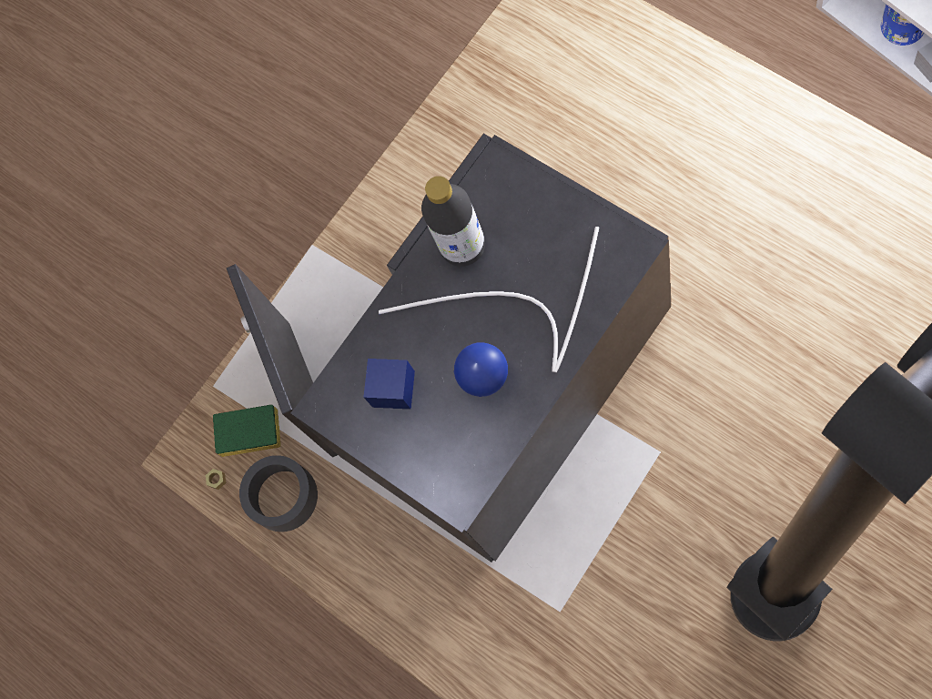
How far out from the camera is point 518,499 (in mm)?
1786

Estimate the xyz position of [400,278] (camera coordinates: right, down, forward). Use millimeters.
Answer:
(-86, -91, 1745)

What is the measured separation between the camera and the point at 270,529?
1.930 m

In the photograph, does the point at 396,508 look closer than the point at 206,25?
Yes

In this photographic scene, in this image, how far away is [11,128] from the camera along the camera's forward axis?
294.7cm

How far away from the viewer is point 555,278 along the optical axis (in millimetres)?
1712

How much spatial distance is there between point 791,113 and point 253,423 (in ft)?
3.024

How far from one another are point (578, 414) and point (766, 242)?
1.316 feet

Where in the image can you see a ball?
[481,369]

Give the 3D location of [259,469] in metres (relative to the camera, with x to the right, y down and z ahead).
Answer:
(-0.295, 0.171, 1.926)

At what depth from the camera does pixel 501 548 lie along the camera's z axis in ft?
6.118

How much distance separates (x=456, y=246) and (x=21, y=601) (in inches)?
56.13

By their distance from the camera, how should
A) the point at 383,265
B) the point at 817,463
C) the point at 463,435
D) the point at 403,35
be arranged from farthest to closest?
the point at 403,35, the point at 383,265, the point at 817,463, the point at 463,435

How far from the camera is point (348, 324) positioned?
6.629 feet

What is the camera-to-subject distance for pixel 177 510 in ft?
8.631

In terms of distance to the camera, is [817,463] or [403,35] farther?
[403,35]

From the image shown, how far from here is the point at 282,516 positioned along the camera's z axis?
1.900 metres

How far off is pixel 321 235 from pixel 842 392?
31.78 inches

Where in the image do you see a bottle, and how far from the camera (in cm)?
(452, 222), 160.9 cm
